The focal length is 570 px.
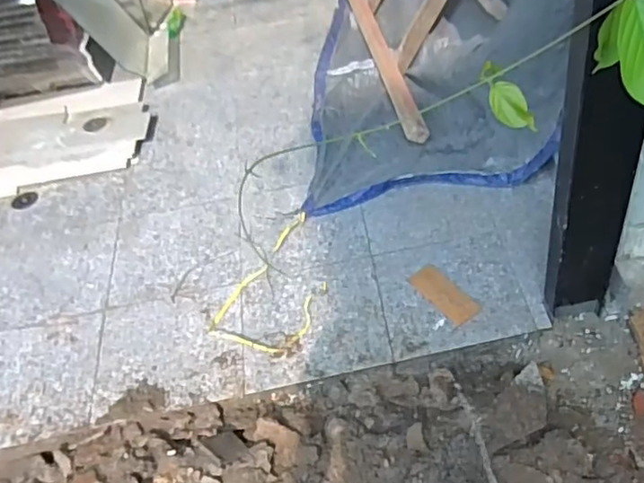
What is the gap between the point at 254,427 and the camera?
1473 millimetres

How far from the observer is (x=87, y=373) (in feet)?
5.412

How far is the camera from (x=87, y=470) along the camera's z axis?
1468 millimetres

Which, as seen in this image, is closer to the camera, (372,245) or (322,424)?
(322,424)

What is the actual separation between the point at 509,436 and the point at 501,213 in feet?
2.451

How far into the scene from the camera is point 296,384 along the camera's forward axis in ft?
5.050

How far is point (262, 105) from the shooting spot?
2391 mm

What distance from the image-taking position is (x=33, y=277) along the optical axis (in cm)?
192.9

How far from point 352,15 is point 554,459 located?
78.65 inches

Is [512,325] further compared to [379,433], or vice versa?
[512,325]

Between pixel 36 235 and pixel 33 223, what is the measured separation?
6.1cm

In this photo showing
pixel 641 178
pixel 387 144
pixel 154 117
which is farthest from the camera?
pixel 154 117

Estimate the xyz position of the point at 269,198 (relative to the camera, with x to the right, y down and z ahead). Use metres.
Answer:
(-0.152, -0.128, 1.989)

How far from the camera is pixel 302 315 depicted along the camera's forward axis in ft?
5.371

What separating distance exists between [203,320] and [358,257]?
473 millimetres

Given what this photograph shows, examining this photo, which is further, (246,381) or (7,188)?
(7,188)

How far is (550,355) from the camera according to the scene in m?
1.412

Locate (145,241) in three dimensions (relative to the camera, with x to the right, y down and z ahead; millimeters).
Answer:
(-529, 14, 1971)

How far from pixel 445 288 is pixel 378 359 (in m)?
0.288

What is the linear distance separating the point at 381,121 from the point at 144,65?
1.063m

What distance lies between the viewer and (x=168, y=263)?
1.886 metres

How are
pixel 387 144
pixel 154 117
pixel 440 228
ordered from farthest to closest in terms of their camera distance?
pixel 154 117
pixel 387 144
pixel 440 228

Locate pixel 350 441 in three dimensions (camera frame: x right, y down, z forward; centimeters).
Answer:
(7.0, 48.4, 135.3)
